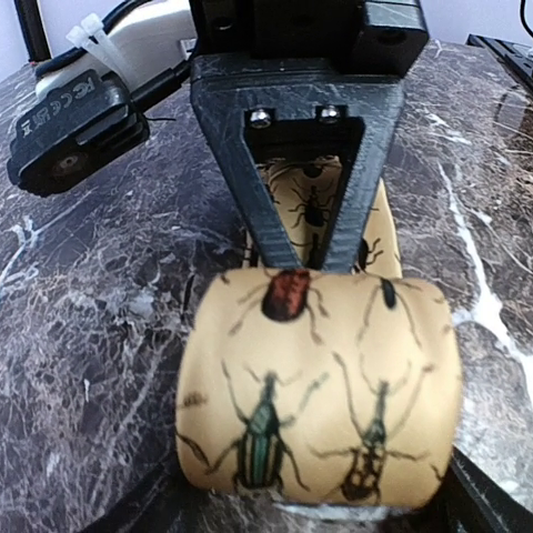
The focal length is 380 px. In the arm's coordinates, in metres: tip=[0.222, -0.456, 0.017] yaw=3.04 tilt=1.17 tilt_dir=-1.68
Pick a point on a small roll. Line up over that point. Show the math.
Small roll: pixel (320, 396)
Spot straight below the gripper: (313, 470)
Error right in the image ≈ 0.000 m
Error up in the image ≈ 0.003 m
Image right, in the arm's axes = (cos(yaw), sin(yaw)) = (cos(3.04), sin(3.04)) = (-0.995, 0.101)
Image up, in the arm's axes = (-sin(yaw), cos(yaw)) = (-0.101, -0.995)
Move = error right × image right + error up × image up = 0.000 × (-0.995, 0.101) + 0.003 × (-0.101, -0.995) = (0.000, -0.003) m
Goal = tip + move = (0.222, -0.456) + (0.000, -0.003) = (0.222, -0.459) m
Length of the move = √(0.000² + (-0.003)²) = 0.003 m
Lined up before the move (within 0.02 m)? 0.003 < 0.02, so yes
